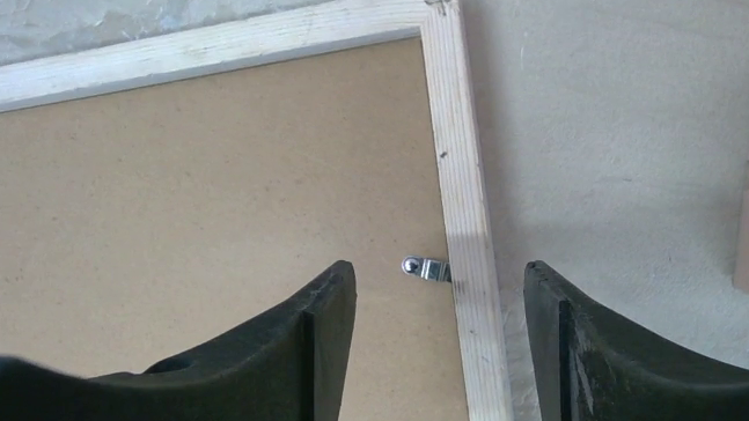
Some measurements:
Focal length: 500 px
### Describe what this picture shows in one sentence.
Two black gripper fingers are over a brown board edged with pale wooden strips, with a small shiny metal piece lying near one strip.

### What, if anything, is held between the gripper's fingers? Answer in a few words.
Nothing, the gripper is empty.

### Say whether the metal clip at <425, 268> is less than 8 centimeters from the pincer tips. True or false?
True.

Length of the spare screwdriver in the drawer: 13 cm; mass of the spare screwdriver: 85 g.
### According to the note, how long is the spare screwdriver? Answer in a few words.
13 cm

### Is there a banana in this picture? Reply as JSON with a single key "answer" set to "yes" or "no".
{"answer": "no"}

